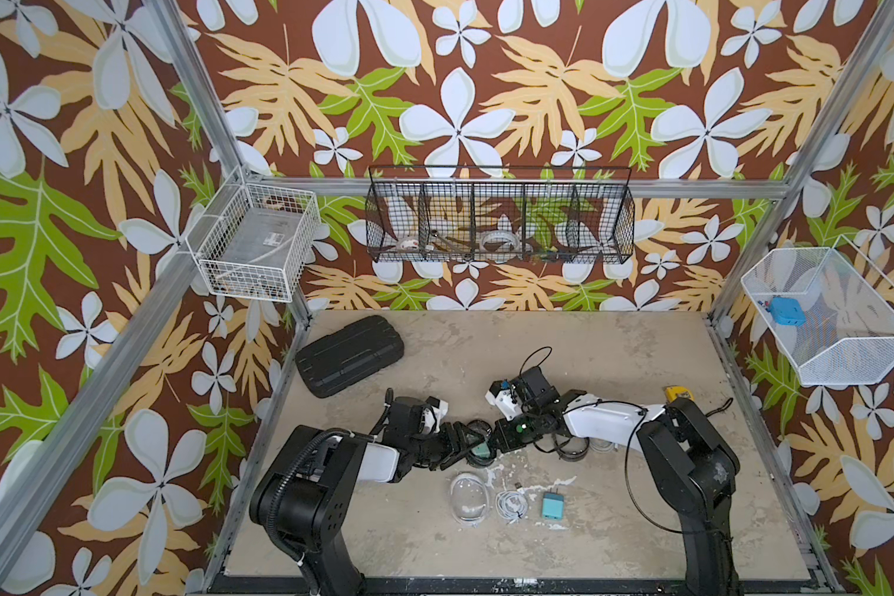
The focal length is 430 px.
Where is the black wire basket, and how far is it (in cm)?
(424, 215), 98.5 cm
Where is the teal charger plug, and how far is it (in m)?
(553, 505), 0.873 m
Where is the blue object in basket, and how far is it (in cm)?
(784, 310), 87.2 cm
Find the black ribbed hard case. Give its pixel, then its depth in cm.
(369, 344), 108.0 cm
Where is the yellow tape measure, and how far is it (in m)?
(674, 392), 1.049 m
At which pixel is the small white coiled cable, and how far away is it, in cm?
(513, 505), 89.1 cm
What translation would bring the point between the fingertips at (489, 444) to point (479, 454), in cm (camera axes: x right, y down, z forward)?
-2.2, 1.6, -3.3
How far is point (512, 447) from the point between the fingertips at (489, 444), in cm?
10.9
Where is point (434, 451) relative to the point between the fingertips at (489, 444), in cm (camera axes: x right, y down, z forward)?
-10.7, -0.7, -10.9
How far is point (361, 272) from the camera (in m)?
1.157
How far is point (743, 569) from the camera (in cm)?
82.3
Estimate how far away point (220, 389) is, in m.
0.892
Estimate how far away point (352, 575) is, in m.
0.651
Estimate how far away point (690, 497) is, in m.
0.528
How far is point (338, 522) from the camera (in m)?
0.514
